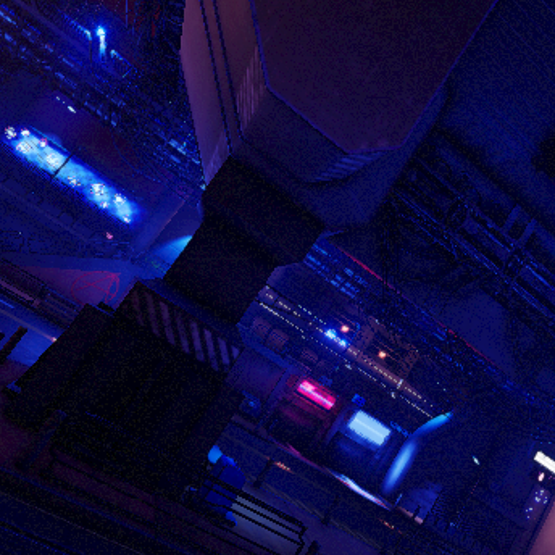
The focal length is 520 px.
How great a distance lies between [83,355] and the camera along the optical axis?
38.4ft

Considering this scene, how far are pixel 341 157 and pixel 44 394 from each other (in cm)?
777

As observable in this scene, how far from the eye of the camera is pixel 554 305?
15.2m

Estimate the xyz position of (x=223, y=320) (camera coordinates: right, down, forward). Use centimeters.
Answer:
(-125, 111, 1337)

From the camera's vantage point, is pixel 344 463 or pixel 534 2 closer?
pixel 534 2

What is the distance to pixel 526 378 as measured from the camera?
19.2 meters

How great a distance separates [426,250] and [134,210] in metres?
35.5

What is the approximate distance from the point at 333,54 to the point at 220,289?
6541 mm

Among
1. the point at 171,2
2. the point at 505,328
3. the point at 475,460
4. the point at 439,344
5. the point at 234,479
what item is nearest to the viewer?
the point at 234,479

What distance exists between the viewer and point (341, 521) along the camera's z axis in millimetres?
20792

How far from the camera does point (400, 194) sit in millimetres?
14356

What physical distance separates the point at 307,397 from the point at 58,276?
18.1 meters

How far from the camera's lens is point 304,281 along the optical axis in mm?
44803

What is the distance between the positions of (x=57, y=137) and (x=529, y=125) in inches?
1708

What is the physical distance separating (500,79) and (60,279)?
2950 centimetres

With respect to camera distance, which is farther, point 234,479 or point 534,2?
point 234,479

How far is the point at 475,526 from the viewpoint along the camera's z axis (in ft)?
112

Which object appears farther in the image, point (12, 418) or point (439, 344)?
point (439, 344)

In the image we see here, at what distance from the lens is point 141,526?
958cm

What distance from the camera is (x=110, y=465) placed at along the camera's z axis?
11379 mm

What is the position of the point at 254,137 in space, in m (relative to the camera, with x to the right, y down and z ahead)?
(-0.39, -2.91, 11.24)

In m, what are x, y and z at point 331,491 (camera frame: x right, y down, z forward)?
(3.02, 11.52, 27.12)

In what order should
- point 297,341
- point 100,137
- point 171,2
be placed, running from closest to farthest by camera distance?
1. point 171,2
2. point 297,341
3. point 100,137
